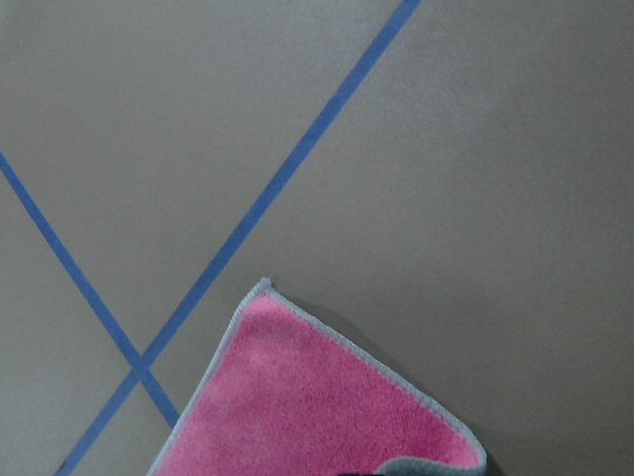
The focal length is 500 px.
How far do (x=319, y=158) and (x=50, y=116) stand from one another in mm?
265

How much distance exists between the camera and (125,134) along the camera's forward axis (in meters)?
0.373

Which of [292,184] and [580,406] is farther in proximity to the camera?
[292,184]

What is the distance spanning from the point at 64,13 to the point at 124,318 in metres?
0.282

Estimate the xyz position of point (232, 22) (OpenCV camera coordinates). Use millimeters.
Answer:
(-58, -147, 341)

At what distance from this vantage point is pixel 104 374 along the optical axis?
13.48 inches

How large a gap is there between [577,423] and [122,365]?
26.9 cm

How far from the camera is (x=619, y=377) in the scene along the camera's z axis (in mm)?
208

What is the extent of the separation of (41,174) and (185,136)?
15.3 centimetres

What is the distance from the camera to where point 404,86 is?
0.898 ft

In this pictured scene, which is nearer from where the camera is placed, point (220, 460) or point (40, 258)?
point (220, 460)

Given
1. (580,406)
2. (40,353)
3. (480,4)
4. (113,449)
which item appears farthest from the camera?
(40,353)

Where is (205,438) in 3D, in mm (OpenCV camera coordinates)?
(-64, 116, 292)

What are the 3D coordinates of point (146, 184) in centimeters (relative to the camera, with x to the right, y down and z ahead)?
(-12.0, -3.8, 35.4)

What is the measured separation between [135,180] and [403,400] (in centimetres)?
24.0

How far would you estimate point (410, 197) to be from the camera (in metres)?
0.262

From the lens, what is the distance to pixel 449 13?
10.55 inches

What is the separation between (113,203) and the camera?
36.6 centimetres

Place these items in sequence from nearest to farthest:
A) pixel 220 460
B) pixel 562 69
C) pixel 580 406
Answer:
pixel 580 406 < pixel 562 69 < pixel 220 460

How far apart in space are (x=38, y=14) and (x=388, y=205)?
1.291ft

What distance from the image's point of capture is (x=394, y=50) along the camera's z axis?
0.918 feet

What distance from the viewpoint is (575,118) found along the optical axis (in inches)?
9.11

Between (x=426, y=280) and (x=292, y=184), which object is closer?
(x=426, y=280)
